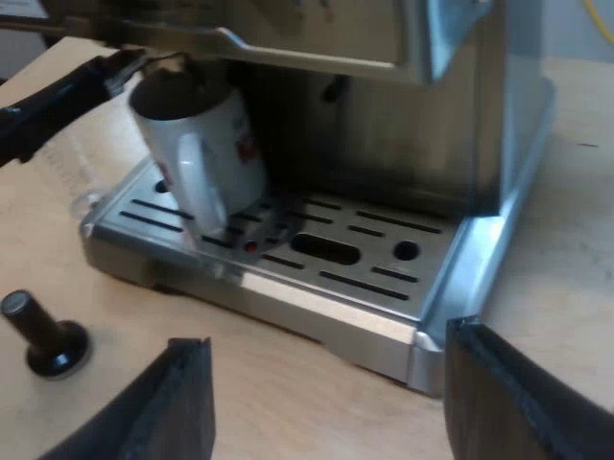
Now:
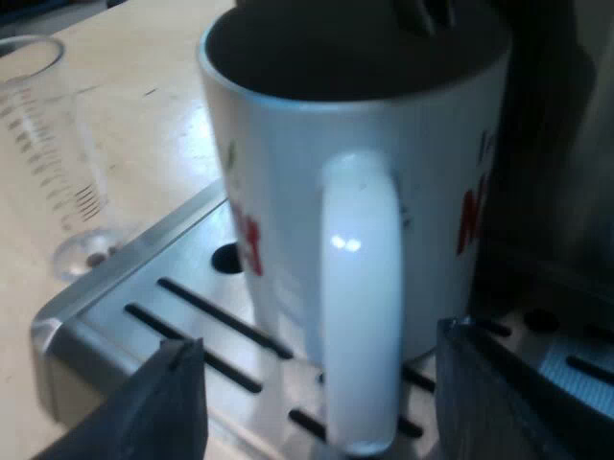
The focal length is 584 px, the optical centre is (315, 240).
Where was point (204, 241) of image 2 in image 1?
[149, 181]
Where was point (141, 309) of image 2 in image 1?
[127, 212]
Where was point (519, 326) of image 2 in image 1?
[283, 189]
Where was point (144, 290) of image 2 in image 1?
[126, 205]
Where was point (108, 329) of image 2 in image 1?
[114, 222]
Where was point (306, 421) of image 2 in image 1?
[201, 237]
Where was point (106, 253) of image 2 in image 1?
[99, 200]
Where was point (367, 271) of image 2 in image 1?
[194, 168]
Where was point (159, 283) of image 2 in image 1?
[132, 201]
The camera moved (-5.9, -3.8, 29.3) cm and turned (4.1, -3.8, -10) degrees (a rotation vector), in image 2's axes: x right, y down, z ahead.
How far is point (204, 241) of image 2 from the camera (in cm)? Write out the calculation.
Same point in image 1: (149, 181)
Lens distortion: small
Corrected for the turn = (149, 181) rotated by (-4.1, 3.8, 10) degrees = (200, 199)
Shift in y = 199 - 241 = -42 px
Pixels from centre = 199 - 240 = -41 px
Depth = (focal length × move down - pixels from centre × move ahead) / shift = (584 × (-3.8) - (-41) × 29.3) / (-42) = (-2219.2 - (-1201.3)) / (-42) = -1017.9 / (-42) = 24.2 cm
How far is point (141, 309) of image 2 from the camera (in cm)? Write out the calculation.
Same point in image 1: (127, 212)
Lens distortion: small
Corrected for the turn = (127, 212) rotated by (-4.1, 3.8, 10) degrees = (173, 226)
Shift in y = 226 - 309 = -83 px
Pixels from centre = 226 - 240 = -14 px
Depth = (focal length × move down - pixels from centre × move ahead) / shift = (584 × (-3.8) - (-14) × 29.3) / (-83) = (-2219.2 - (-410.2)) / (-83) = -1809 / (-83) = 21.8 cm
